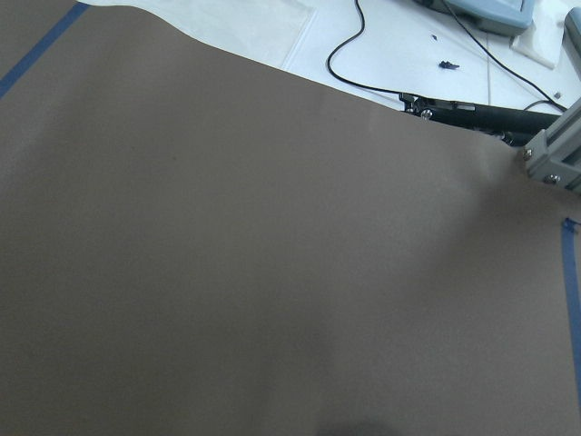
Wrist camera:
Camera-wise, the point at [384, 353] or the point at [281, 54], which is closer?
The point at [384, 353]
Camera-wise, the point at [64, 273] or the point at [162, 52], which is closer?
The point at [64, 273]
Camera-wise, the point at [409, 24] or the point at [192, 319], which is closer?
The point at [192, 319]
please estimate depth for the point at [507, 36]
0.593 m
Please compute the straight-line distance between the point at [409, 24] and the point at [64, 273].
0.522 m
